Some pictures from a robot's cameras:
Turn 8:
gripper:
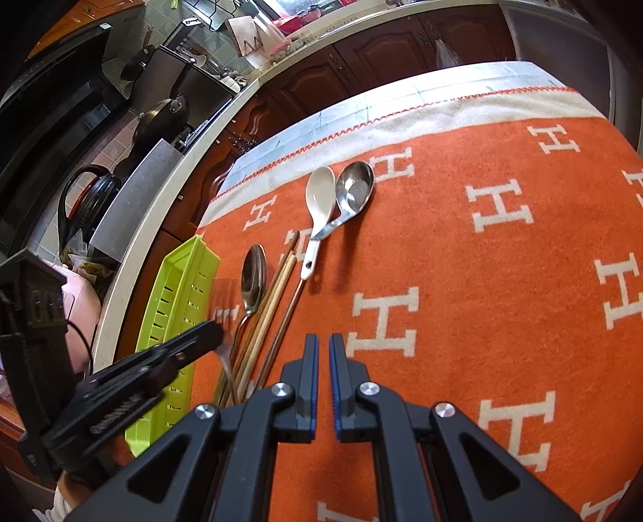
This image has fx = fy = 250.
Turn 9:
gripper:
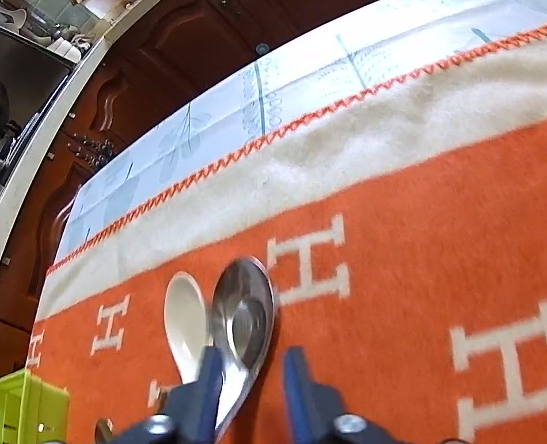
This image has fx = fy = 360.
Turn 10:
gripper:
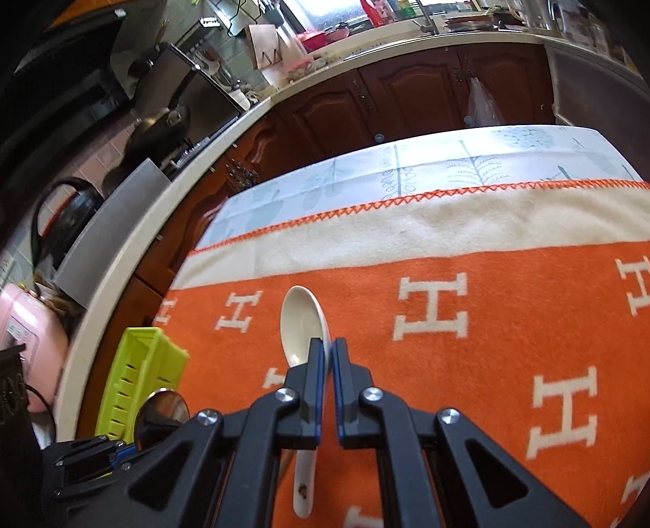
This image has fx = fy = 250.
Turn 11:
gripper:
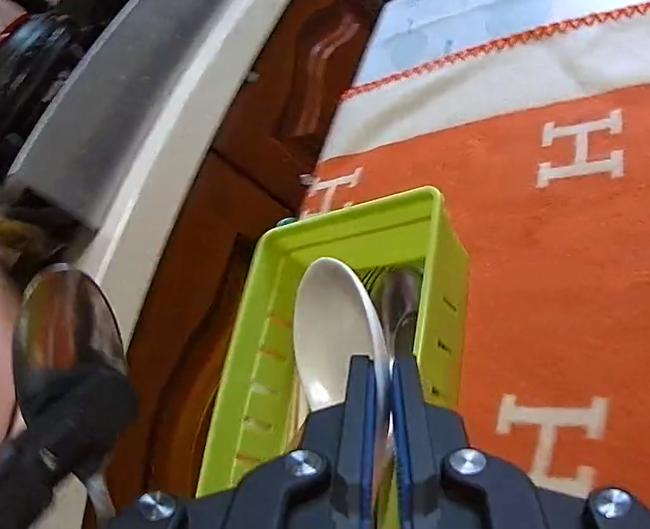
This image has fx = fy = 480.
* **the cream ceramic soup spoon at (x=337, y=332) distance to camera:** 14.3 centimetres.
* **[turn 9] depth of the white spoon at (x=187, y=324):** 18.6 centimetres.
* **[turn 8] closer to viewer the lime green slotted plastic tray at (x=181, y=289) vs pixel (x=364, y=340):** Pixel (x=364, y=340).
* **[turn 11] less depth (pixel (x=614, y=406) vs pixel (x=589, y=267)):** Pixel (x=614, y=406).
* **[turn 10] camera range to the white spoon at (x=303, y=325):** 13.8 centimetres.
